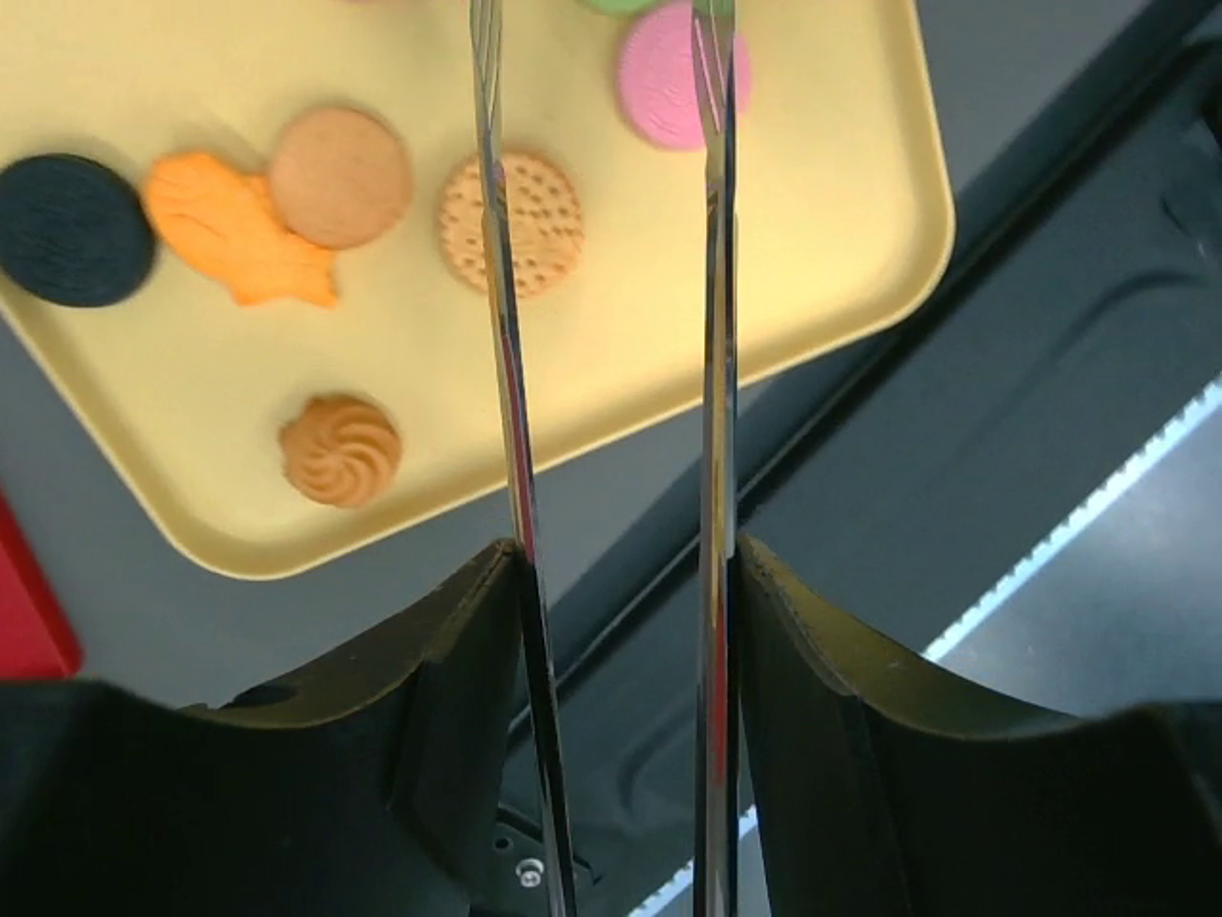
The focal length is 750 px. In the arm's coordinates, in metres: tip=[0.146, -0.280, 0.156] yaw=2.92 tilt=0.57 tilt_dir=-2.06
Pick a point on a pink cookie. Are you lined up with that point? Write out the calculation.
Pink cookie: pixel (655, 58)
Spot straight below the gripper: (568, 392)
Error right in the image ≈ 0.031 m
Error up in the image ≈ 0.113 m
Image right, in the arm's axes = (cos(yaw), sin(yaw)) = (cos(2.92), sin(2.92)) = (-0.976, 0.220)
Image up, in the arm's axes = (-sin(yaw), cos(yaw)) = (-0.220, -0.976)
Move = error right * image right + error up * image up = 0.031 * (-0.976, 0.220) + 0.113 * (-0.220, -0.976) = (-0.055, -0.103) m
New position = tip + move = (0.146, -0.280) + (-0.055, -0.103) = (0.091, -0.383) m
Distance to move = sqrt((-0.055)^2 + (-0.103)^2) = 0.117 m
Lined up (within 0.02 m)? 0.117 >= 0.02, so no
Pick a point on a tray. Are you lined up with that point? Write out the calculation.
Tray: pixel (184, 381)
Spot straight below the gripper: (568, 392)
Error right in the image ≈ -0.135 m
Error up in the image ≈ 0.011 m
Image right, in the arm's axes = (cos(yaw), sin(yaw)) = (cos(2.92), sin(2.92)) = (-0.976, 0.220)
Image up, in the arm's axes = (-sin(yaw), cos(yaw)) = (-0.220, -0.976)
Move = error right * image right + error up * image up = -0.135 * (-0.976, 0.220) + 0.011 * (-0.220, -0.976) = (0.129, -0.040) m
New position = tip + move = (0.146, -0.280) + (0.129, -0.040) = (0.275, -0.320) m
Distance to move = sqrt(0.129^2 + (-0.040)^2) = 0.135 m
Lined up (within 0.02 m)? 0.135 >= 0.02, so no
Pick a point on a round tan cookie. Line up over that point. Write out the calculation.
Round tan cookie: pixel (337, 172)
Spot straight below the gripper: (568, 392)
Error right in the image ≈ -0.072 m
Error up in the image ≈ 0.078 m
Image right, in the arm's axes = (cos(yaw), sin(yaw)) = (cos(2.92), sin(2.92)) = (-0.976, 0.220)
Image up, in the arm's axes = (-sin(yaw), cos(yaw)) = (-0.220, -0.976)
Move = error right * image right + error up * image up = -0.072 * (-0.976, 0.220) + 0.078 * (-0.220, -0.976) = (0.053, -0.092) m
New position = tip + move = (0.146, -0.280) + (0.053, -0.092) = (0.199, -0.372) m
Distance to move = sqrt(0.053^2 + (-0.092)^2) = 0.106 m
Lined up before the move (within 0.02 m)? 0.106 >= 0.02, so no
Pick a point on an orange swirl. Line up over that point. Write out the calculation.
Orange swirl: pixel (340, 447)
Spot straight below the gripper: (568, 392)
Error right in the image ≈ -0.082 m
Error up in the image ≈ -0.013 m
Image right, in the arm's axes = (cos(yaw), sin(yaw)) = (cos(2.92), sin(2.92)) = (-0.976, 0.220)
Image up, in the arm's axes = (-sin(yaw), cos(yaw)) = (-0.220, -0.976)
Move = error right * image right + error up * image up = -0.082 * (-0.976, 0.220) + (-0.013) * (-0.220, -0.976) = (0.083, -0.005) m
New position = tip + move = (0.146, -0.280) + (0.083, -0.005) = (0.229, -0.285) m
Distance to move = sqrt(0.083^2 + (-0.005)^2) = 0.083 m
Lined up before the move (within 0.02 m)? 0.083 >= 0.02, so no
